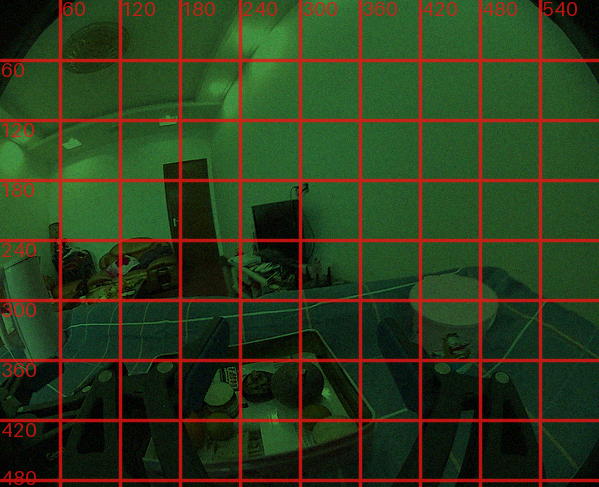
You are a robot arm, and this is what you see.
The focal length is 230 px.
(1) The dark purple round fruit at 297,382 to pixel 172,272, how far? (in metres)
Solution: 3.31
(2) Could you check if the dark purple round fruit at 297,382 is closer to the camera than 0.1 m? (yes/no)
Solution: No.
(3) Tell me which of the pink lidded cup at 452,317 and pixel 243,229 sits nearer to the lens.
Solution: pink lidded cup at 452,317
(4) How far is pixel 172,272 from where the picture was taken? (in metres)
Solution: 2.92
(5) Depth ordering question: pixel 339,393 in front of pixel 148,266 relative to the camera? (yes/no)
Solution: Yes.
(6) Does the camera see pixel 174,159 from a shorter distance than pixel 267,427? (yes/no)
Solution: No.
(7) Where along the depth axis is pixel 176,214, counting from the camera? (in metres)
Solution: 3.79
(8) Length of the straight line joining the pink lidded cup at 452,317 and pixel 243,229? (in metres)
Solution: 2.95
